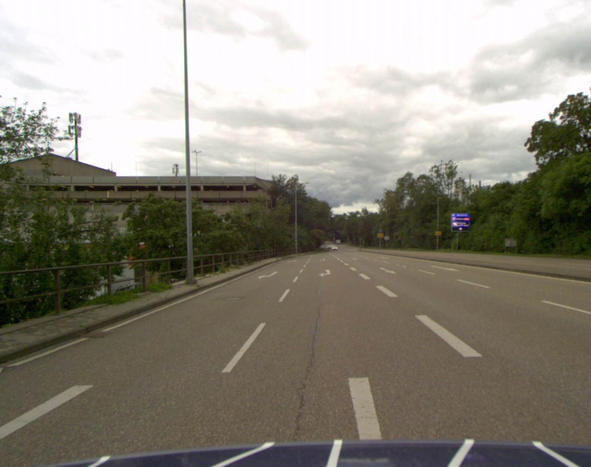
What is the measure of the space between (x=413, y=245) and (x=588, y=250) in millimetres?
50919

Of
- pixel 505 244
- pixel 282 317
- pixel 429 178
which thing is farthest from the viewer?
pixel 429 178

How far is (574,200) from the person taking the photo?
25.9 meters

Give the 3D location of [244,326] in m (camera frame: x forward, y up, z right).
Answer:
(8.30, -1.97, -0.99)

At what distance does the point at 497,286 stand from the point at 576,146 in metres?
22.6

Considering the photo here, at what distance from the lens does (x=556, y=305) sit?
889 cm

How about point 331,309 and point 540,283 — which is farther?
point 540,283

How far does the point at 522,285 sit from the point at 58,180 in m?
83.9

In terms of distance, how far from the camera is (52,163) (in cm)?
767

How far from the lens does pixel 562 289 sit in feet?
37.2

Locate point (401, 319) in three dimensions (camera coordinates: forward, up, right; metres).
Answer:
(8.25, -1.90, 2.37)

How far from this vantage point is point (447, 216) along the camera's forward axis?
60.8m

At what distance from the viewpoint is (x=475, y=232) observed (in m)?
47.0

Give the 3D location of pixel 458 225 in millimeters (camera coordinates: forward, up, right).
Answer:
(49669, 1007, 22050)

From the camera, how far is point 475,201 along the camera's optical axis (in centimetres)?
4932

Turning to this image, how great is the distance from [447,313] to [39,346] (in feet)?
26.2

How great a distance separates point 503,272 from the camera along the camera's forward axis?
17587 millimetres

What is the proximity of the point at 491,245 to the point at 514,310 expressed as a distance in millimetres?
36113

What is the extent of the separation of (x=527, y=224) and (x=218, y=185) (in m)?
56.5

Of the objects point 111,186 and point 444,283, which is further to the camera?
point 111,186

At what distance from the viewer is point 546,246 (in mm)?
30076

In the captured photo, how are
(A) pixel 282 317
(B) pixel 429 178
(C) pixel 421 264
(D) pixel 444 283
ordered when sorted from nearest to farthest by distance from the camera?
1. (A) pixel 282 317
2. (D) pixel 444 283
3. (C) pixel 421 264
4. (B) pixel 429 178

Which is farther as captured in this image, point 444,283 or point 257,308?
point 444,283
